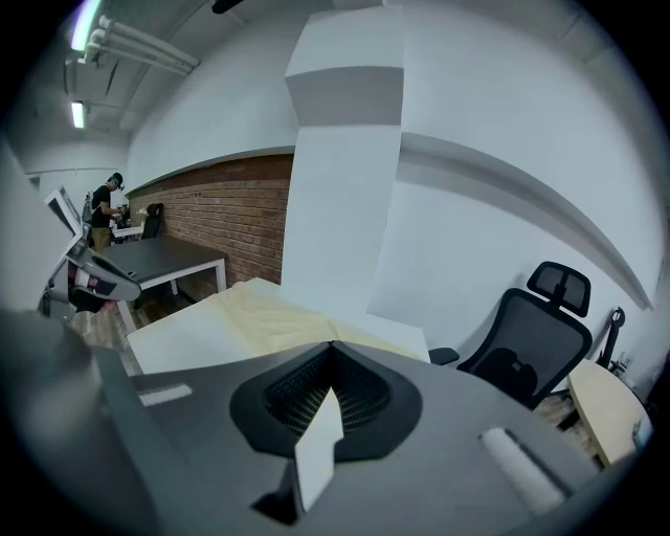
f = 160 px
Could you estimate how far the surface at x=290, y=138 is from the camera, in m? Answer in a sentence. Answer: From the lens, the surface at x=290, y=138 is about 0.616 m away.
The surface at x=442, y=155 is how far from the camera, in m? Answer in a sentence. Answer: The estimated depth of the surface at x=442, y=155 from the camera is 0.524 m.
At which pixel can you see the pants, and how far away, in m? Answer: x=261, y=314, 0.502 m
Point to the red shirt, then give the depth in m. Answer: I'd need a view that shows the red shirt, and this one doesn't.
